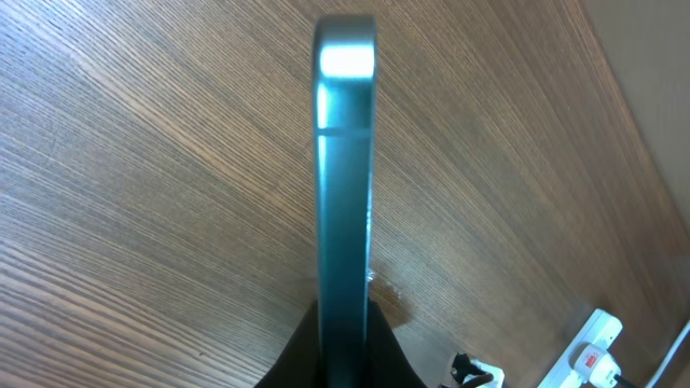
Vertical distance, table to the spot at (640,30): 0.040 m.
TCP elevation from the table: 0.218 m.
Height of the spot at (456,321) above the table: 0.000 m.
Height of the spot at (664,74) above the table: 0.046 m.
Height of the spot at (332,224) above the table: 0.244 m.
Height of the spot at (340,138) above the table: 0.246 m.
